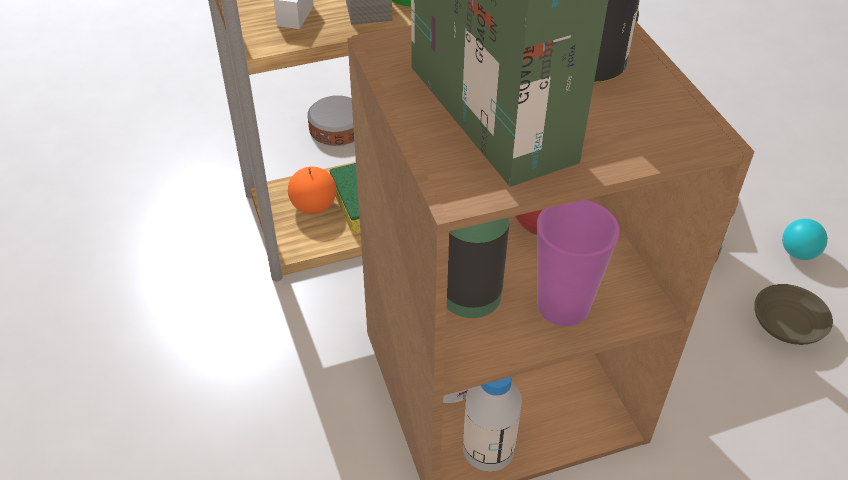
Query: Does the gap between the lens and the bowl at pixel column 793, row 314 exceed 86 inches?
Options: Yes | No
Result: No
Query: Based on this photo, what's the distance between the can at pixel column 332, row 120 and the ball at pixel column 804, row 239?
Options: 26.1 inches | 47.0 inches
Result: 26.1 inches
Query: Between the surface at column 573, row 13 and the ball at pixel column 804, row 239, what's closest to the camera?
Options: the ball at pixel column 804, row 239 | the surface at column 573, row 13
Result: the surface at column 573, row 13
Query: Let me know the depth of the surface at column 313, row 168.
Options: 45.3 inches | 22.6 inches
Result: 45.3 inches
